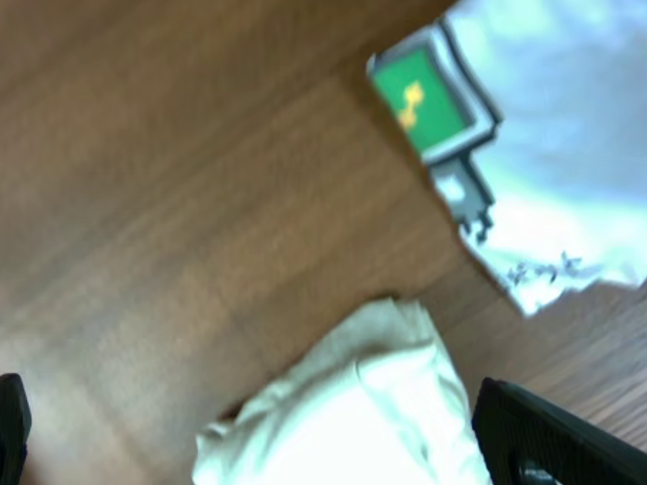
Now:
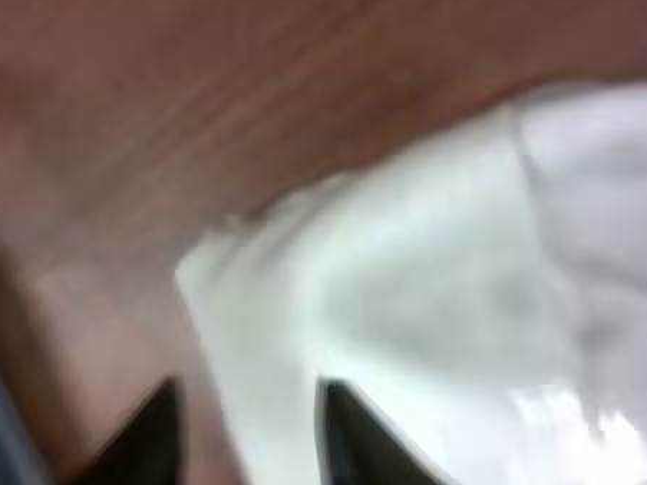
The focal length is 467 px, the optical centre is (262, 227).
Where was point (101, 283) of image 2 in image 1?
[42, 348]
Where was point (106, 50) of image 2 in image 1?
[38, 179]
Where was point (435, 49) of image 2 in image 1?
[256, 178]
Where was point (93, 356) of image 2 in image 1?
[39, 405]
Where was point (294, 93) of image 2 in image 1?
[175, 206]
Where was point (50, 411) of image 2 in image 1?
hidden
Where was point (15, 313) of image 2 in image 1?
out of view
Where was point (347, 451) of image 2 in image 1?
on the gripper
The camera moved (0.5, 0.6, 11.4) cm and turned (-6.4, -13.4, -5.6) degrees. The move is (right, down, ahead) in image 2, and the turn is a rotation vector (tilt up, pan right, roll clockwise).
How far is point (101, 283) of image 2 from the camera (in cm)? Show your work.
Same point in image 1: (42, 348)
Lens distortion: small
Without the rotation = (42, 348) rotated by (6.4, 13.4, 5.6) degrees = (160, 272)
Parallax in x = 160 − 101 = 59 px
Pixels from centre = 160 − 262 = -102 px
Depth = (focal length × move right − pixels from centre × move ahead) ÷ parallax = (467 × 0.5 − (-102) × 11.4) ÷ 59 = (233.5 − (-1162.8)) ÷ 59 = 1396.3 ÷ 59 = 23.7 cm
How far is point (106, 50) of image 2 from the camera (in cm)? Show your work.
Same point in image 1: (38, 179)
Lens distortion: small
Without the rotation = (38, 179) rotated by (6.4, 13.4, 5.6) degrees = (166, 116)
Parallax in y = 116 − 50 = 66 px
Pixels from centre = 116 − 227 = -111 px
Depth = (focal length × move down − pixels from centre × move ahead) ÷ parallax = (467 × 0.6 − (-111) × 11.4) ÷ 66 = (280.2 − (-1265.4)) ÷ 66 = 1545.6 ÷ 66 = 23.4 cm
